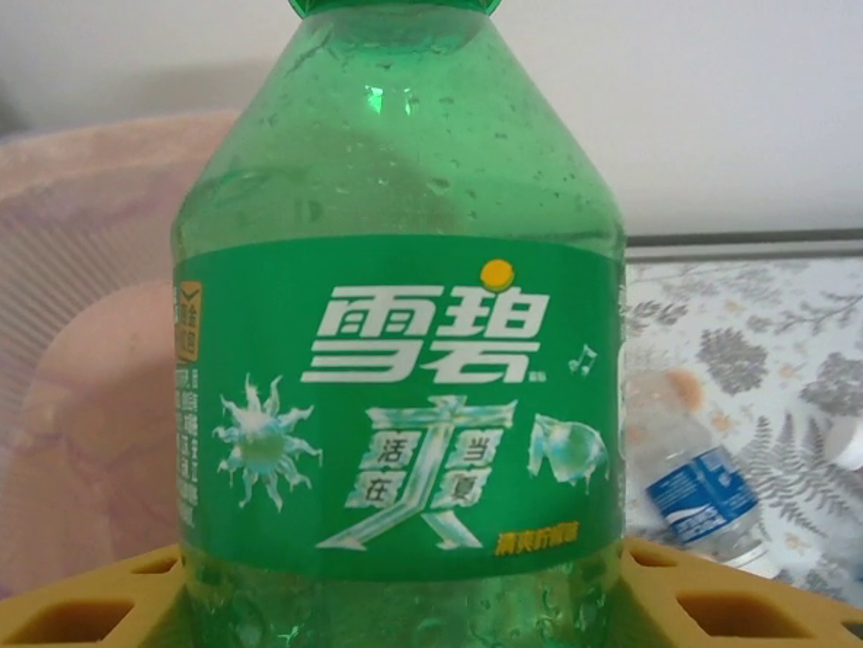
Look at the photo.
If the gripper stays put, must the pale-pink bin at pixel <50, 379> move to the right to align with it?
Yep.
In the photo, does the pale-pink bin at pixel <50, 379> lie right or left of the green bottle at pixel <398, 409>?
left
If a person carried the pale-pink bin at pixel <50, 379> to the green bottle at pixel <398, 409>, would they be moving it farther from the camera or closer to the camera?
closer
